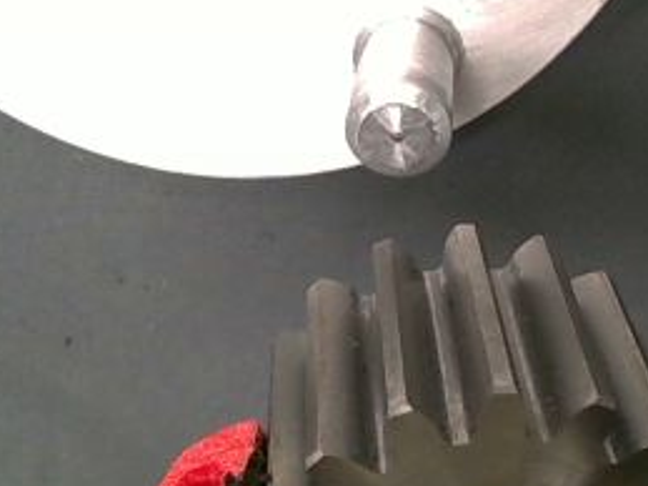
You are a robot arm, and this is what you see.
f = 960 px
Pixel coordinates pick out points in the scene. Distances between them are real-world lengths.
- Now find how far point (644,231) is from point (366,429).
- around 9.7 centimeters
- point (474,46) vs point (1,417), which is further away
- point (1,417)
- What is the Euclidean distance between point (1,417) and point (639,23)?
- around 15.2 centimeters
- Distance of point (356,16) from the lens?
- around 14.4 centimeters
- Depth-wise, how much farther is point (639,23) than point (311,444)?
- around 5.8 centimeters
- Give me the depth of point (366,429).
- around 8.8 centimeters
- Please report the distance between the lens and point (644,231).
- around 16.7 centimeters
